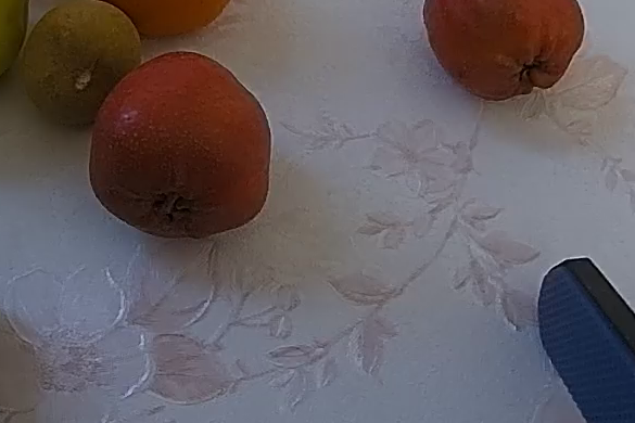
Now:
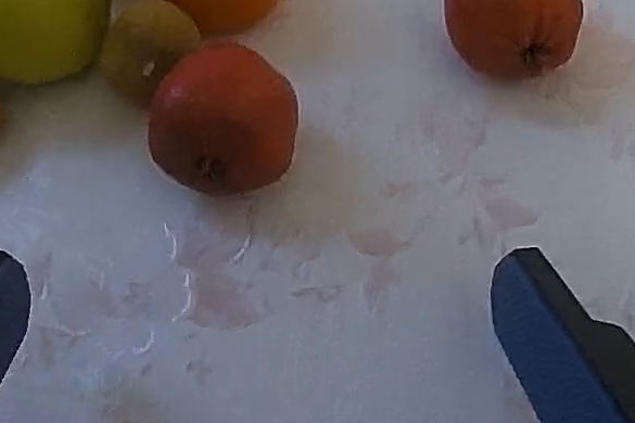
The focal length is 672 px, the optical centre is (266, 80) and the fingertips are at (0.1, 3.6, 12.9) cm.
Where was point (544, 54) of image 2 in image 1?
[541, 71]
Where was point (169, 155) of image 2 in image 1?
[119, 190]
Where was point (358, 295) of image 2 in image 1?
[349, 352]
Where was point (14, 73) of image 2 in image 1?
out of view
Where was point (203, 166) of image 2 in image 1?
[165, 205]
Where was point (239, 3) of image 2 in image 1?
[187, 4]
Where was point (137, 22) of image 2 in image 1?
[67, 24]
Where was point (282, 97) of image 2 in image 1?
[253, 118]
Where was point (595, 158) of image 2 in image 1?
[590, 186]
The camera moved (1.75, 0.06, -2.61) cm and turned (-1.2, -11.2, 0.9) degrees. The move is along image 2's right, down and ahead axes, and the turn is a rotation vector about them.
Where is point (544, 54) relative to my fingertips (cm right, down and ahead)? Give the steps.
In image 1: (541, 71)
Lens distortion: noticeable, but triangulation still works here
Corrected for the turn = (541, 71) rotated by (1.2, 11.2, -0.9) degrees = (710, 49)
Disparity in x = 710 - 544 = 166 px
Pixels from centre = 710 - 266 = 444 px
Depth = (focal length · move right - pixels from centre · move ahead) / disparity = (672 · 1.75 - 444 · (-2.61)) / 166 = (1176 - (-1158.84)) / 166 = 2334.84 / 166 = 14.1 cm
Right of the camera ≈ 6.2 cm
Down from the camera ≈ -0.6 cm
From the fingertips = (right, down, depth) - fingertips = (6.2, -0.6, 14.1) - (0.1, 3.6, 12.9) = (6.1, -4.2, 1.2) cm
Between the fingers? no
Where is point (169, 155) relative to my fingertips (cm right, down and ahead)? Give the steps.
In image 1: (119, 190)
Lens distortion: small
Corrected for the turn = (119, 190) rotated by (1.2, 11.2, -0.9) degrees = (254, 174)
Disparity in x = 254 - 169 = 85 px
Pixels from centre = 254 - 266 = -12 px
Depth = (focal length · move right - pixels from centre · move ahead) / disparity = (672 · 1.75 - (-12) · (-2.61)) / 85 = (1176 - 31.32) / 85 = 1144.68 / 85 = 13.5 cm
Right of the camera = (x - centre x) · depth / focal length = (169 - 266) · 13.5 / 672 = -1.9 cm
Down from the camera = (y - centre y) · depth / focal length = (155 - 80) · 13.5 / 672 = 1.5 cm
From the fingertips = (right, down, depth) - fingertips = (-1.9, 1.5, 13.5) - (0.1, 3.6, 12.9) = (-2.0, -2.1, 0.6) cm
Between the fingers? no
